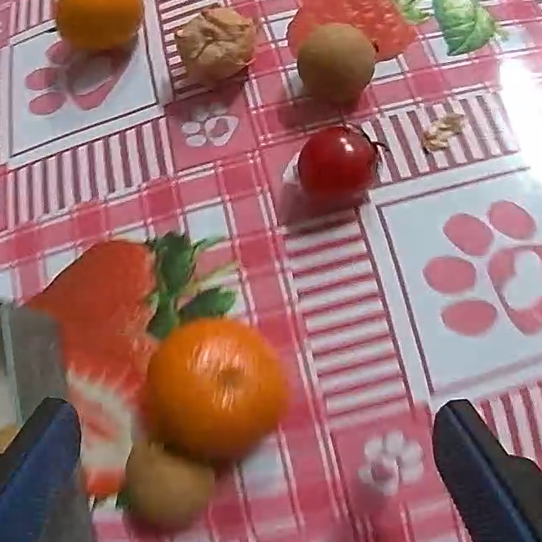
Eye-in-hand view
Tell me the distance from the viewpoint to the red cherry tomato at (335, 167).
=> Roughly 146mm
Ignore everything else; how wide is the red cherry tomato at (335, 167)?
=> Roughly 23mm
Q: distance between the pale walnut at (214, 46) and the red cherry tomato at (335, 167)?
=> Roughly 58mm
